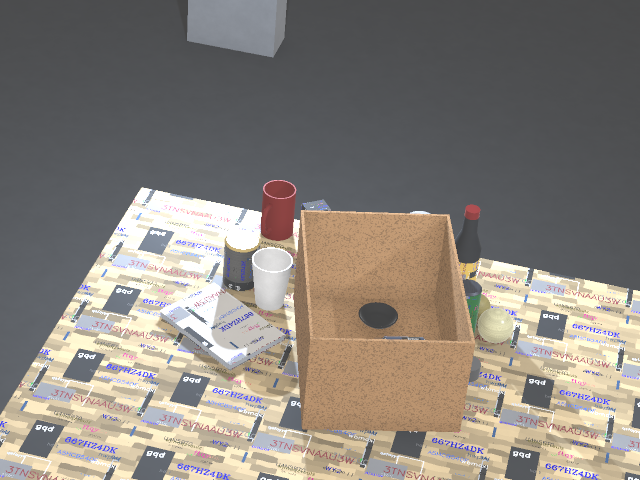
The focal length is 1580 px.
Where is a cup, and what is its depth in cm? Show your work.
Pixel: (271, 277)
Edge pixels: (272, 248), (272, 310)
Size in the image = 310 - 248 = 62 px
True size: about 12.7 cm
Depth = focal length * true size / size in the image = 1580 * 12.7 / 62 = 323.6 cm
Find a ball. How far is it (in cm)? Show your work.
Pixel: (495, 325)
Edge pixels: (478, 325), (513, 325)
Size in the image = 513 - 478 = 35 px
True size: about 7.0 cm
Depth = focal length * true size / size in the image = 1580 * 7.0 / 35 = 316.0 cm
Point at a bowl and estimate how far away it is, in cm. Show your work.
Pixel: (378, 315)
Edge pixels: (359, 315), (397, 315)
Size in the image = 397 - 359 = 38 px
True size: about 7.8 cm
Depth = focal length * true size / size in the image = 1580 * 7.8 / 38 = 324.3 cm
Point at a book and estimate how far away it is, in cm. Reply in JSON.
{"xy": [222, 326], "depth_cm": 317.0}
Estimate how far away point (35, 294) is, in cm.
437.9
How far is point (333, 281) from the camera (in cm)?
326.4
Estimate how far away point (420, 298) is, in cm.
330.3
